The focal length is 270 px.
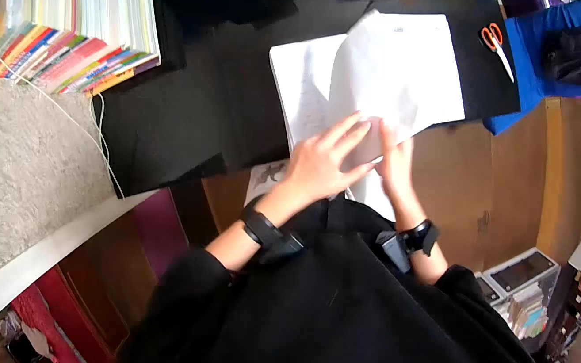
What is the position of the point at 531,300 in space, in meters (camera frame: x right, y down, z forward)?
(1.567, 0.796, 1.109)

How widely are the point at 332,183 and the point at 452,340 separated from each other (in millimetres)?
256

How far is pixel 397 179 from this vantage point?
352mm

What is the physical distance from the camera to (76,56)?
0.41 m

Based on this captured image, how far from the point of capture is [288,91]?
57.8cm

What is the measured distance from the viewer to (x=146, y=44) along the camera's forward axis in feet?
1.79

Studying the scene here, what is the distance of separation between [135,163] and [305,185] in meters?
0.76

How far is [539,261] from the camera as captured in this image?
1406mm

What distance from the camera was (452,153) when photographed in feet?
5.05

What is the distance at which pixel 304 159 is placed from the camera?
1.241 feet

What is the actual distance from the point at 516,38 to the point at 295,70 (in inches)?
42.52

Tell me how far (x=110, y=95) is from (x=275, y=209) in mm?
735

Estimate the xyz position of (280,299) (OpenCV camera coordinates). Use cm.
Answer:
(-1.2, 13.5, 29.1)

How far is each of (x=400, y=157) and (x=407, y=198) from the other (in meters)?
0.06

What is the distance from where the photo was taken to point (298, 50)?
21.60 inches

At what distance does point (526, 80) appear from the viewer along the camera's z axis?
806mm

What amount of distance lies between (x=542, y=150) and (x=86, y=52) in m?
2.34

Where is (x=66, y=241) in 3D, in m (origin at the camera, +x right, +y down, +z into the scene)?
(-0.572, 0.156, 0.501)
